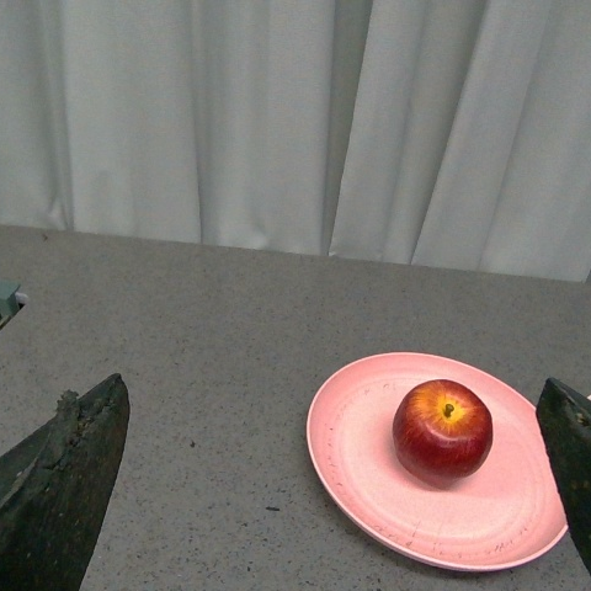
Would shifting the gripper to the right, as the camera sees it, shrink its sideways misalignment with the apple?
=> yes
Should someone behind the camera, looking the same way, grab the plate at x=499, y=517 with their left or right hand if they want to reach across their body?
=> left
